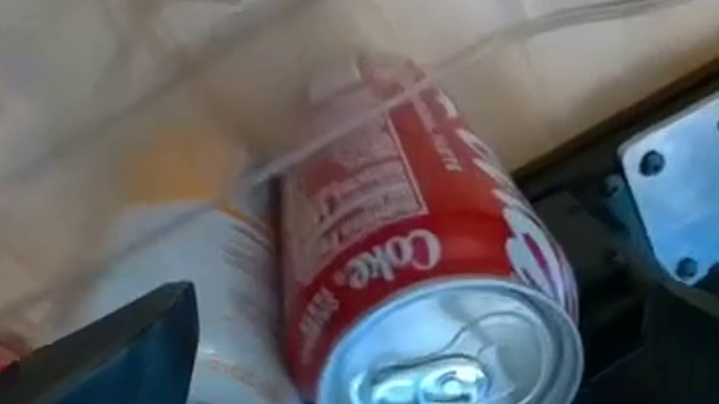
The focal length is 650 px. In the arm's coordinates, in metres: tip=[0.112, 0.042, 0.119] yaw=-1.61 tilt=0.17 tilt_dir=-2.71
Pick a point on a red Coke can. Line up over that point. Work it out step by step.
Red Coke can: at (416, 319)
Spot straight below the gripper: (426, 270)
Error right in the image ≈ -0.002 m
Error up in the image ≈ -0.010 m
Image right, in the arm's axes = (cos(yaw), sin(yaw)) = (cos(-1.61), sin(-1.61)) = (-0.039, -0.999)
Image up, in the arm's axes = (-sin(yaw), cos(yaw)) = (0.999, -0.039)
Move = error right × image right + error up × image up = -0.002 × (-0.039, -0.999) + (-0.010) × (0.999, -0.039) = (-0.010, 0.002) m
Goal = tip + move = (0.112, 0.042) + (-0.010, 0.002) = (0.102, 0.044) m
Length of the move = √((-0.010)² + 0.002²) = 0.010 m
Lined up already (within 0.02 m)? 0.010 < 0.02, so yes
